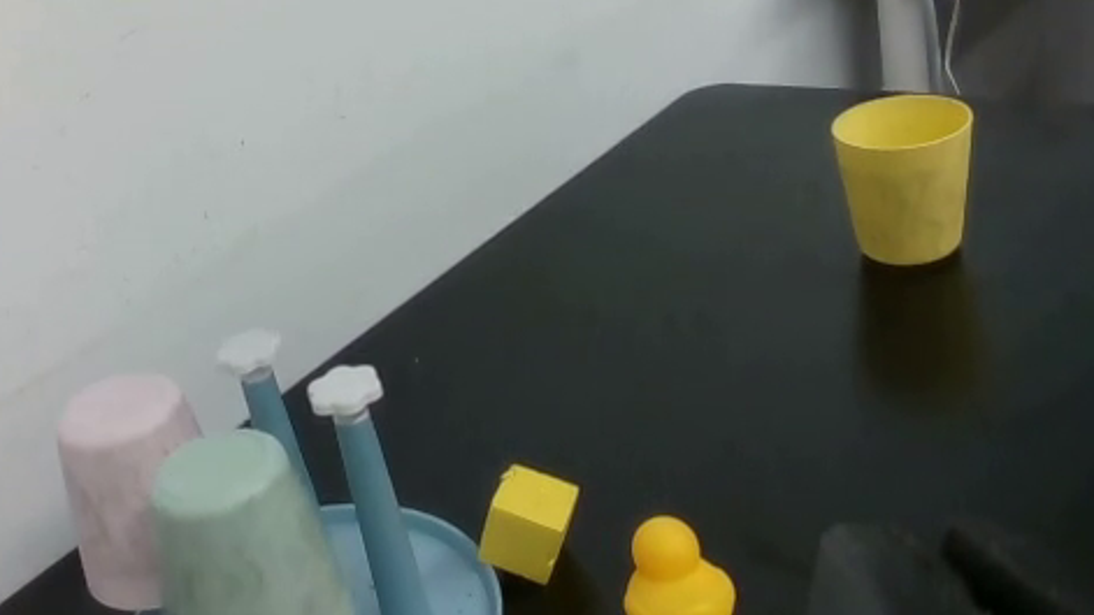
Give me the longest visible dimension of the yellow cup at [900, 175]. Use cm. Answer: Looks like 10.9 cm.
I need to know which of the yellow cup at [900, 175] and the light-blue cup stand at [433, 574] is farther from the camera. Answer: The yellow cup is deeper.
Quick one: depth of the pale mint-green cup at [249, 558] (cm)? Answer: 53.0 cm from the camera.
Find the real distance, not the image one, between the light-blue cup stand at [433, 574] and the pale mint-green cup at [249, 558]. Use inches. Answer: ~6.8 in
